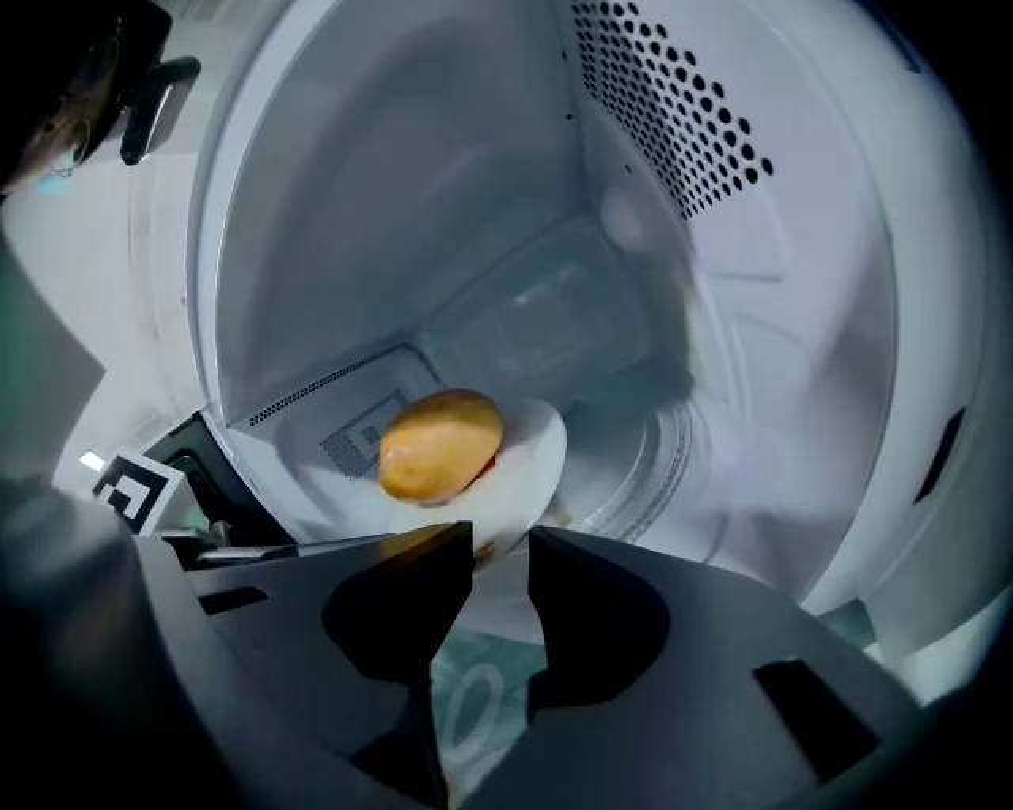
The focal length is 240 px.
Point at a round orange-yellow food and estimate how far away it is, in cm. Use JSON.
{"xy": [448, 434], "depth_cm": 14.1}
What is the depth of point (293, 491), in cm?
16.5
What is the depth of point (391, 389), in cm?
31.3
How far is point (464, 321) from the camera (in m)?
0.308
